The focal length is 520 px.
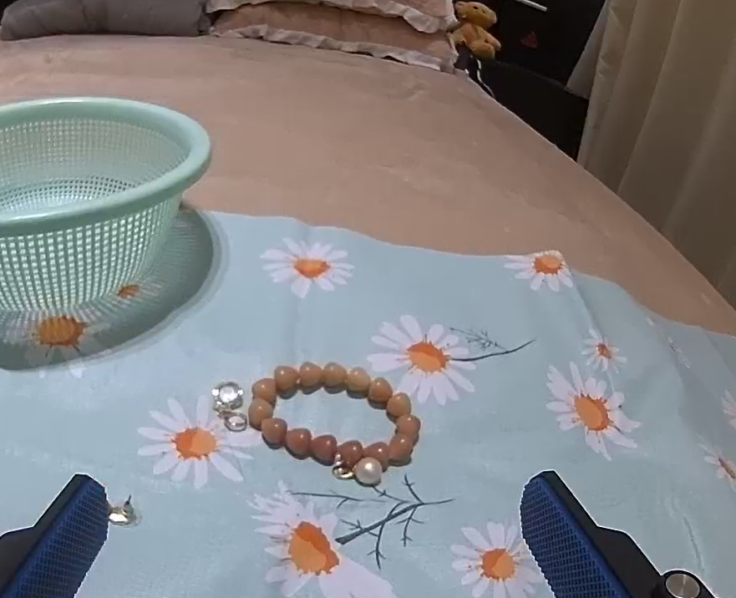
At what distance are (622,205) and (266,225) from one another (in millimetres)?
582

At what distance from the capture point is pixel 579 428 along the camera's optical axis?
26.2cm

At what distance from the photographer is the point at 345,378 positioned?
0.26 m

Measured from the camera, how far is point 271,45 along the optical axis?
1.18 metres

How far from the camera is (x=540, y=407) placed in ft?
0.88

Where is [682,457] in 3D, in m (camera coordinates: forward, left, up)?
(0.248, -0.185, -0.086)

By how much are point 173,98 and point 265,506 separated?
1.910 feet

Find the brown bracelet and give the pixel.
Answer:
[333,418]

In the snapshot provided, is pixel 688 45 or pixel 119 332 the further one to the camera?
pixel 688 45

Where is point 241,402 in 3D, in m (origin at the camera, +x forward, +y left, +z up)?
(0.235, 0.060, -0.049)

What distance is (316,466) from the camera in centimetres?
21.5

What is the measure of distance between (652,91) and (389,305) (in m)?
1.41

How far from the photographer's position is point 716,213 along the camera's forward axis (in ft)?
3.36

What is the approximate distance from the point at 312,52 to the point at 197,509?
1194 mm

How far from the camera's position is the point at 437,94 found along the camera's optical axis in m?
0.94

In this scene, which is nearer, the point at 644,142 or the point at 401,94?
the point at 401,94

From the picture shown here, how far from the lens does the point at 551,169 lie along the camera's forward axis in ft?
2.39

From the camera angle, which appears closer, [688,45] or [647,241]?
[647,241]
